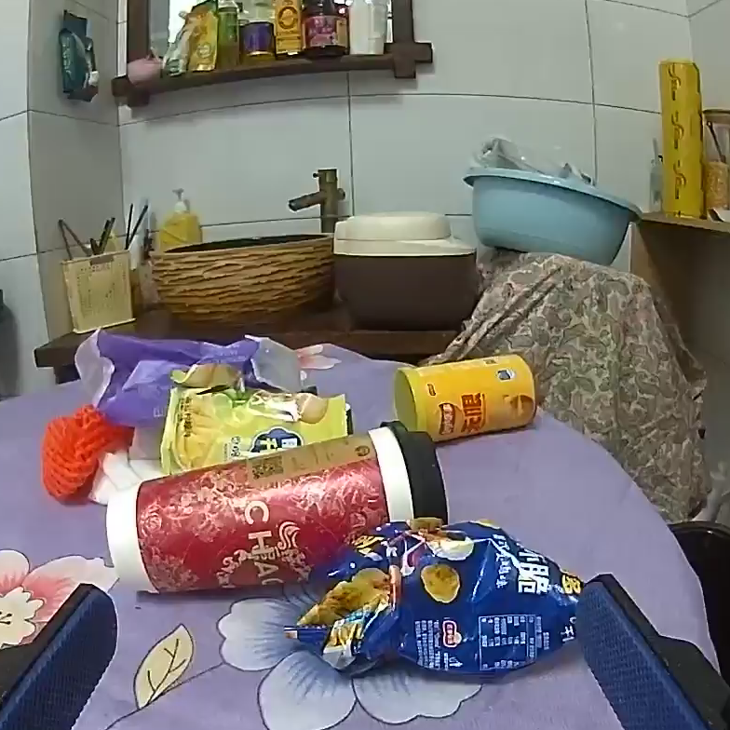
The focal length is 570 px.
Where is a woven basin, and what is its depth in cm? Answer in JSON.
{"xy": [244, 273], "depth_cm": 94.2}
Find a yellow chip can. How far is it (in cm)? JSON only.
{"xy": [463, 398], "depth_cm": 45.8}
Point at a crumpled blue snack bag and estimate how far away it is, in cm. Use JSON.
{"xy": [439, 608], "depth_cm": 24.3}
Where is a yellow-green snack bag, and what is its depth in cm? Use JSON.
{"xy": [244, 426], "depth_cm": 37.0}
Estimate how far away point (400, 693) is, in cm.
24.2
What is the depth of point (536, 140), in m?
1.18
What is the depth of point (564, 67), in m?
1.10
